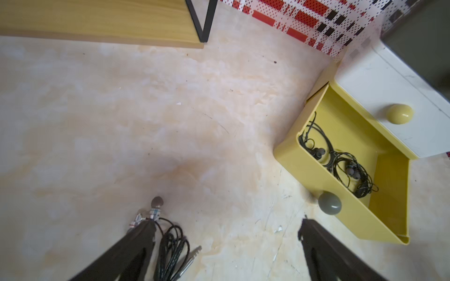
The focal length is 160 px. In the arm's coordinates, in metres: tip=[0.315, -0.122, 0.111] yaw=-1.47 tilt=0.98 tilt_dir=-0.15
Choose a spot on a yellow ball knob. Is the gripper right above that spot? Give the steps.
Yellow ball knob: at (400, 112)
Where the gripper would land: (196, 226)
Offset right in the picture ≈ 0.265 m
Offset up in the picture ≈ 0.135 m
Picture right, in the arm's axes = (cos(yaw), sin(yaw)) = (cos(-1.47), sin(-1.47)) = (0.101, -0.995)
Picture up, in the arm's axes = (-sin(yaw), cos(yaw)) = (0.995, 0.101)
Move = offset right · picture right + offset up · picture up = 0.265 · (0.101, -0.995) + 0.135 · (0.995, 0.101) = (0.161, -0.250) m
Goal = tip + move = (0.315, -0.122) + (0.161, -0.250) = (0.476, -0.372) m
Distance to move = √(0.161² + (-0.250)²) = 0.297 m
Lined up (within 0.02 m)? 0.297 ≥ 0.02, so no
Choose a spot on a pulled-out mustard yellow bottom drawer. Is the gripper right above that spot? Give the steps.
Pulled-out mustard yellow bottom drawer: at (344, 125)
Where the gripper would land: (196, 226)
Offset right in the picture ≈ 0.299 m
Offset up in the picture ≈ 0.177 m
Picture right, in the arm's axes = (cos(yaw), sin(yaw)) = (cos(-1.47), sin(-1.47)) = (0.101, -0.995)
Picture up, in the arm's axes = (-sin(yaw), cos(yaw)) = (0.995, 0.101)
Move = offset right · picture right + offset up · picture up = 0.299 · (0.101, -0.995) + 0.177 · (0.995, 0.101) = (0.206, -0.280) m
Goal = tip + move = (0.315, -0.122) + (0.206, -0.280) = (0.521, -0.402) m
Distance to move = √(0.206² + (-0.280)²) = 0.348 m
Lined up (within 0.02 m)? 0.348 ≥ 0.02, so no
